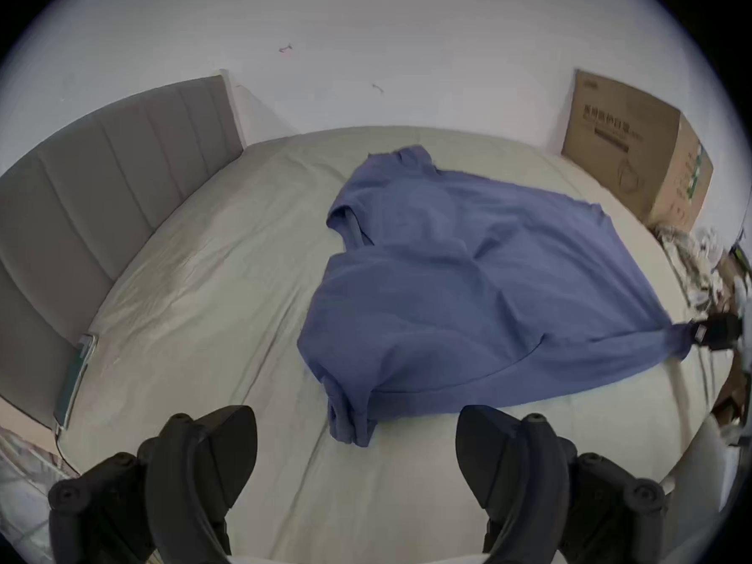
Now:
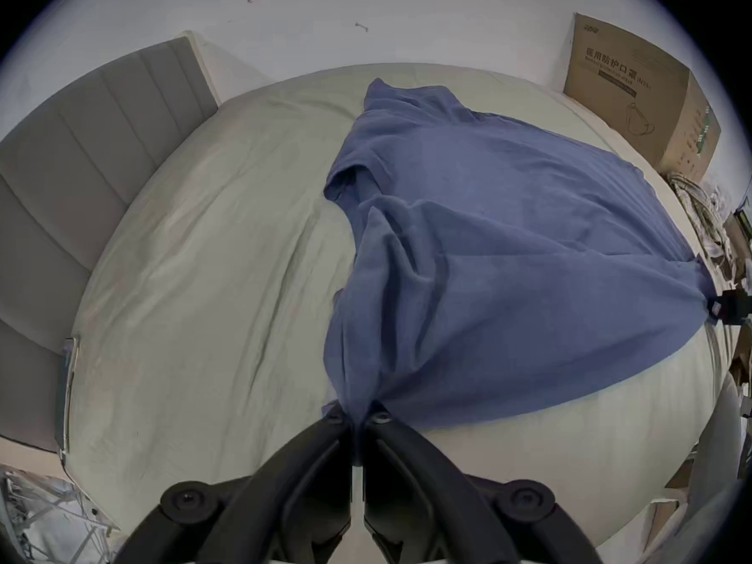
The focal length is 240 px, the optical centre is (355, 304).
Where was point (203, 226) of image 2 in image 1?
[222, 271]
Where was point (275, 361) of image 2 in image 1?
[267, 381]
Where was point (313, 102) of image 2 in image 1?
[324, 167]
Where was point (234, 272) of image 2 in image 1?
[244, 314]
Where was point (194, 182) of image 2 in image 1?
[216, 228]
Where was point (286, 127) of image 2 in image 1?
[298, 191]
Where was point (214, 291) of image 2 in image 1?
[227, 325]
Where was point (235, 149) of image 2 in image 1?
[253, 204]
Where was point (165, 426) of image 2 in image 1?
hidden
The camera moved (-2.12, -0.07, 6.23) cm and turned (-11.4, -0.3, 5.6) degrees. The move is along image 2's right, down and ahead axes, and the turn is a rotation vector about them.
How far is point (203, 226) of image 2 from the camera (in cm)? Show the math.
Same point in image 1: (222, 271)
Lens distortion: too large to triangulate
Depth by eye ≈ 21.2 cm
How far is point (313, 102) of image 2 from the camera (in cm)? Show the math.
Same point in image 1: (324, 167)
Lens distortion: too large to triangulate
Depth by eye ≈ 35.6 cm
